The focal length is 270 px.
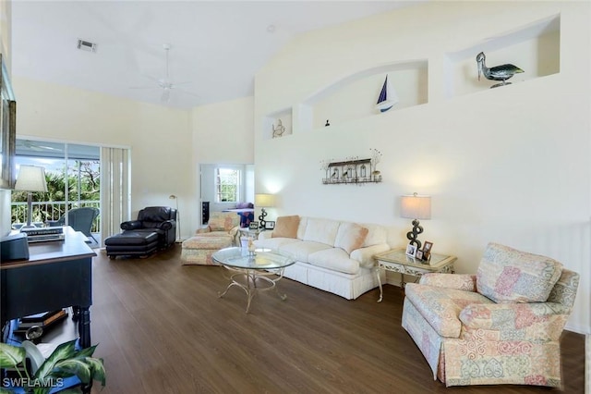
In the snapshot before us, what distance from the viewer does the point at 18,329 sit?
7.71 ft

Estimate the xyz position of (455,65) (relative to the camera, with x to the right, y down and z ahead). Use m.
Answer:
(2.10, -1.72, 3.52)

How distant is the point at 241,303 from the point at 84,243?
170 centimetres

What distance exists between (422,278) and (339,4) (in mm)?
4006

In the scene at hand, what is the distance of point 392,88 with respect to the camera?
4023 millimetres

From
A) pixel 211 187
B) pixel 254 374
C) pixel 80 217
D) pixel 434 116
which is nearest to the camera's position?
pixel 254 374

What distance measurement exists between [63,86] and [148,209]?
116 inches

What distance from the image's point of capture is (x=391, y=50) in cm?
388

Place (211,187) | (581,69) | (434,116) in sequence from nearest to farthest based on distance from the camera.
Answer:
(581,69), (434,116), (211,187)

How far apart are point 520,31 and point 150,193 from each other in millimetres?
7334

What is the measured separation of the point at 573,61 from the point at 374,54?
2.26 m

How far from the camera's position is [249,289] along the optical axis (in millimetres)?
3154

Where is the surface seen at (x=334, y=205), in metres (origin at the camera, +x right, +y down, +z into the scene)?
(0.67, 0.15, 4.60)

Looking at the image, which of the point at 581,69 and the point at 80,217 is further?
the point at 80,217

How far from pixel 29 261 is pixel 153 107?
5840 millimetres

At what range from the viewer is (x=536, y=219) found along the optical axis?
9.16 ft

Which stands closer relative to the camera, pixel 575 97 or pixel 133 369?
pixel 133 369

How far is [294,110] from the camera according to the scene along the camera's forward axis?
516 centimetres

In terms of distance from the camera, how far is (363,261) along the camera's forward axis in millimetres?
3402

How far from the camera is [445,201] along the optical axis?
11.2 ft

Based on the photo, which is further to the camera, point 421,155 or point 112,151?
point 112,151

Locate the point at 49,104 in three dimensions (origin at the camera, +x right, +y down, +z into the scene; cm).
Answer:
(-485, -183, 530)

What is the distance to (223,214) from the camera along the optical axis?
18.7 ft
